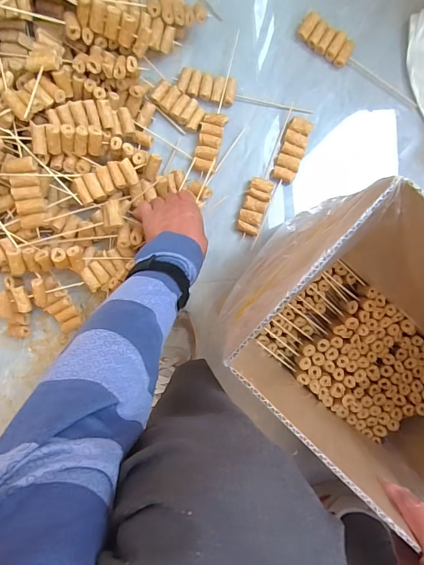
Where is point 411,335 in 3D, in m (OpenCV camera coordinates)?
(0.317, 0.085, 0.560)

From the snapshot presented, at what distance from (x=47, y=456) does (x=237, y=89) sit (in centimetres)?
57.1

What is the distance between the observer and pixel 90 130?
0.491 metres

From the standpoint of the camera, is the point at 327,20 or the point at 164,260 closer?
the point at 164,260

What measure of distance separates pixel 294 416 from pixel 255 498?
349mm

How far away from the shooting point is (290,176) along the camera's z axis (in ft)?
1.866

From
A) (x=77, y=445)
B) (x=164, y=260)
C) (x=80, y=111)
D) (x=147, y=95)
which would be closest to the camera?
(x=77, y=445)

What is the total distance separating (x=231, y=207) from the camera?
58.7 cm

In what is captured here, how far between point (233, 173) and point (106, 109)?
213 millimetres

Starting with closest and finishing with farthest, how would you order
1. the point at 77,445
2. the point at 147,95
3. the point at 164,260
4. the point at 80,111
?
the point at 77,445 < the point at 164,260 < the point at 80,111 < the point at 147,95

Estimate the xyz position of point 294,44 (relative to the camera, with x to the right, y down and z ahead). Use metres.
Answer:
(0.133, -0.383, 0.568)

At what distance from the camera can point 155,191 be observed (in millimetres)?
548

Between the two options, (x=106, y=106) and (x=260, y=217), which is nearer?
(x=106, y=106)

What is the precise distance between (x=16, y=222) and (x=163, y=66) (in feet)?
1.111

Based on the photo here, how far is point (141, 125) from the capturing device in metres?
0.553

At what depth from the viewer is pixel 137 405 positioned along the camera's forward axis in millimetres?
274

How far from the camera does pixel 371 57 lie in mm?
583

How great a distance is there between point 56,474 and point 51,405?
0.048 meters

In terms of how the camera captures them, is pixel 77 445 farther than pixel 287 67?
No

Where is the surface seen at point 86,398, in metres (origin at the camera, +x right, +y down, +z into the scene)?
(-0.080, 0.074, 0.225)

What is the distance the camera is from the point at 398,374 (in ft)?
1.842

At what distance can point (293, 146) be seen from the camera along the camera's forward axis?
0.568m

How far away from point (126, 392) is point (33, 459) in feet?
0.248
